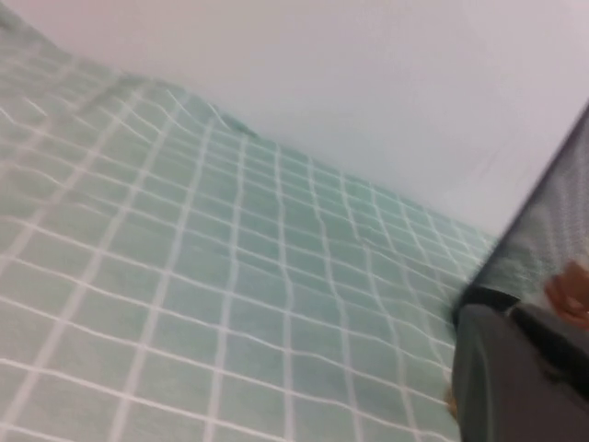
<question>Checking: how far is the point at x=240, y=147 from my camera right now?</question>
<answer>27.1 inches</answer>
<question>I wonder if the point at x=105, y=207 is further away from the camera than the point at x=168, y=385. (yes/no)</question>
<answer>yes</answer>
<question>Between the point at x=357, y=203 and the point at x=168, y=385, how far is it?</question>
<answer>17.1 inches</answer>
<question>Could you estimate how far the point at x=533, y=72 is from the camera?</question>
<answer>28.4 inches</answer>
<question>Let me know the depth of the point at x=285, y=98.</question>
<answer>29.1 inches</answer>
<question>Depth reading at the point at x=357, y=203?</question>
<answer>27.6 inches</answer>
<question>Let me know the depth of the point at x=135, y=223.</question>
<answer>17.3 inches</answer>
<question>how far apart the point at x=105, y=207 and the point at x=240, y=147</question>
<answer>10.8 inches</answer>
